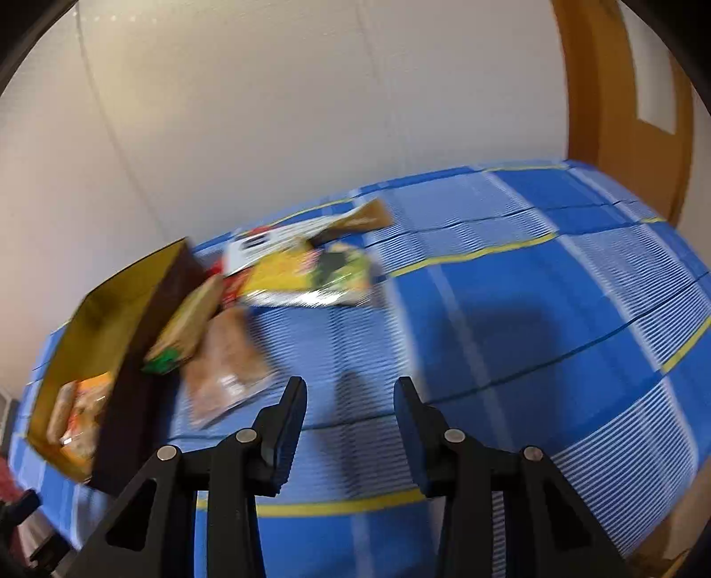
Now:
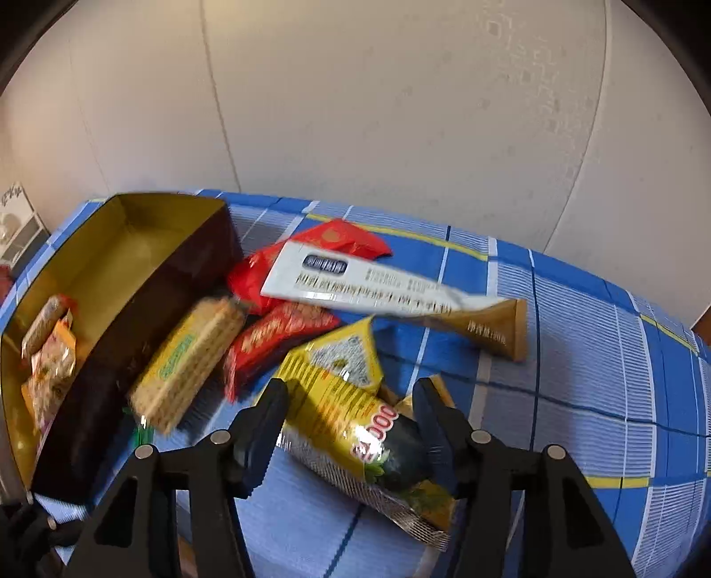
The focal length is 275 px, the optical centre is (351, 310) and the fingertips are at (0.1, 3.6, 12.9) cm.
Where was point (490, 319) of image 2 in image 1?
[359, 214]
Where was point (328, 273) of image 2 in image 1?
[259, 244]
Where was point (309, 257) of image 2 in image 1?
[245, 243]
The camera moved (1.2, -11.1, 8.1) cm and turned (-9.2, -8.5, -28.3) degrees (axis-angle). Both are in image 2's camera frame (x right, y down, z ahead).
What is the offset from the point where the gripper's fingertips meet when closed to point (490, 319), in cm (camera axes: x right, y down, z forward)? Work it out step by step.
Same point in image 1: (359, 214)
Lens distortion: small
Corrected for the turn = (359, 214) rotated by (9.2, 8.5, 28.3) degrees = (462, 187)
Disparity in y = 187 - 319 = -132 px
Pixels from centre = 187 - 310 = -123 px
Depth = (focal length · move down - pixels from centre · move ahead) / disparity = (275 · (-11.1) - (-123) · 8.1) / (-132) = (-3052.5 - (-996.3)) / (-132) = -2056.2 / (-132) = 15.6 cm
Right of the camera ≈ 8.8 cm
Down from the camera ≈ 0.5 cm
From the fingertips = (right, down, depth) - fingertips = (8.8, 0.5, 15.6) - (0.1, 3.6, 12.9) = (8.7, -3.1, 2.7) cm
Between the fingers? no
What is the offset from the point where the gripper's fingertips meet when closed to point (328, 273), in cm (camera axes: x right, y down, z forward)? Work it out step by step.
Same point in image 1: (259, 244)
Lens distortion: too large to triangulate
Depth by eye ≈ 17.3 cm
Right of the camera = (x - centre x) · depth / focal length = (328 - 351) · 17.3 / 275 = -1.4 cm
Down from the camera = (y - centre y) · depth / focal length = (273 - 310) · 17.3 / 275 = -2.3 cm
From the fingertips = (right, down, depth) - fingertips = (-1.4, -2.3, 17.3) - (0.1, 3.6, 12.9) = (-1.5, -5.9, 4.4) cm
Between the fingers? no
